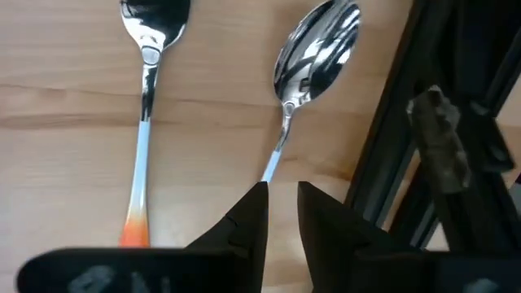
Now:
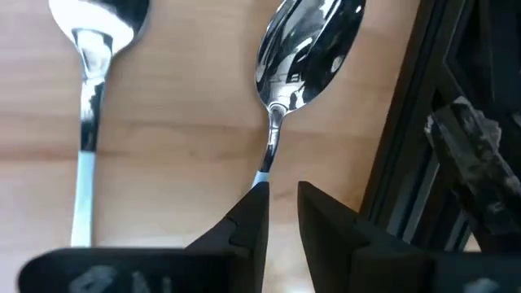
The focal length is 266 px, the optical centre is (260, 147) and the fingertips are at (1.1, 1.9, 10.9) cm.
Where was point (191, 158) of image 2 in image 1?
[220, 128]
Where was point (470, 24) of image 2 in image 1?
[447, 28]
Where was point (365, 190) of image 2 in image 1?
[358, 159]
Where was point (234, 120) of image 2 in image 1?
[255, 99]
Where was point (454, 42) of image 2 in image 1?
[435, 42]
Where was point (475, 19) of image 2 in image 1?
[452, 24]
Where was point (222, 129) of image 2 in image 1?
[245, 106]
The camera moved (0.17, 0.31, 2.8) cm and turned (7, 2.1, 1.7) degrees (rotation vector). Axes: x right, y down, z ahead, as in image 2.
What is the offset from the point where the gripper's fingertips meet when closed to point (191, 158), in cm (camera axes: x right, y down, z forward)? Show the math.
Same point in image 1: (220, 128)
Lens distortion: small
With the camera's turn undone = (220, 128) rotated by (-7, -2.1, -1.7) degrees = (210, 162)
Disparity in x = 210 − 191 = 19 px
Pixels from centre = 210 − 260 = -50 px
Depth = (focal length × move right − pixels from centre × move ahead) ÷ disparity = (266 × 0.17 − (-50) × 2.8) ÷ 19 = (45.22 − (-140)) ÷ 19 = 185.22 ÷ 19 = 9.7 cm
Right of the camera = (x − centre x) × depth ÷ focal length = (191 − 260) × 9.7 ÷ 266 = -2.5 cm
Down from the camera = (y − centre y) × depth ÷ focal length = (158 − 147) × 9.7 ÷ 266 = 0.4 cm
From the fingertips = (right, down, depth) − fingertips = (-2.5, 0.4, 9.7) − (1.1, 1.9, 10.9) = (-3.6, -1.5, -1.2) cm
Would closing now pinch that exact spot? maybe
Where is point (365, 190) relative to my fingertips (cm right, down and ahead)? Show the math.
Same point in image 1: (358, 159)
Lens distortion: small
With the camera's turn undone = (358, 159) rotated by (-7, -2.1, -1.7) degrees = (349, 189)
Disparity in x = 349 − 365 = -16 px
Pixels from centre = 349 − 260 = 89 px
Depth = (focal length × move right − pixels from centre × move ahead) ÷ disparity = (266 × 0.17 − 89 × 2.8) ÷ (-16) = (45.22 − 249.2) ÷ (-16) = -203.98 ÷ (-16) = 12.7 cm
Right of the camera = (x − centre x) × depth ÷ focal length = (365 − 260) × 12.7 ÷ 266 = 5.0 cm
Down from the camera = (y − centre y) × depth ÷ focal length = (190 − 147) × 12.7 ÷ 266 = 2.1 cm
From the fingertips = (right, down, depth) − fingertips = (5.0, 2.1, 12.7) − (1.1, 1.9, 10.9) = (3.9, 0.2, 1.8) cm
Would closing now pinch that exact spot? no
